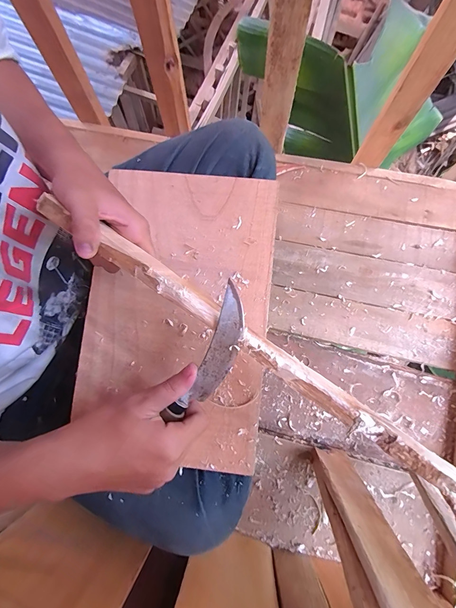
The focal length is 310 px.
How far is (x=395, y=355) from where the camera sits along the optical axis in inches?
21.69

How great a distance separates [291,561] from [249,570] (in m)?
0.082

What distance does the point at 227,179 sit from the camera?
14.46 inches

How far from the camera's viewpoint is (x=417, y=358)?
547 millimetres

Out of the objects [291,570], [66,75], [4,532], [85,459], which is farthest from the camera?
[66,75]

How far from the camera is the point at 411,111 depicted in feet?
1.630

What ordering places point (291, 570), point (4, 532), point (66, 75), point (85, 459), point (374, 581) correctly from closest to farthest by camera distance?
1. point (85, 459)
2. point (374, 581)
3. point (4, 532)
4. point (291, 570)
5. point (66, 75)

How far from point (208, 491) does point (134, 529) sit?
0.096m

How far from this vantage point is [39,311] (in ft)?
1.113

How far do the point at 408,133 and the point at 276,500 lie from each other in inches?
46.20

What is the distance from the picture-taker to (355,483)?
16.72 inches

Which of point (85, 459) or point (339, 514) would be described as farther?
point (339, 514)

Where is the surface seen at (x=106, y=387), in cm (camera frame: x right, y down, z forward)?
(-13.3, 9.2, 33.7)

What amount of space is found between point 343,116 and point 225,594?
0.991 m

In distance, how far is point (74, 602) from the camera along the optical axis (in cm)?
29.5

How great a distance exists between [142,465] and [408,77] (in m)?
0.612

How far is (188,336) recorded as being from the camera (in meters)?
0.343

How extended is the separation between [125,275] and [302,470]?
1.395 feet

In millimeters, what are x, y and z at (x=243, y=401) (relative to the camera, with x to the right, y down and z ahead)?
(17, 105, 331)

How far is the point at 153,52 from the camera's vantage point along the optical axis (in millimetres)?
512

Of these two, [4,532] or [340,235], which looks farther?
[340,235]

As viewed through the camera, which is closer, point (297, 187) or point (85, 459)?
point (85, 459)

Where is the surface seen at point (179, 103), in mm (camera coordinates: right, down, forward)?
(-92, -381, 585)
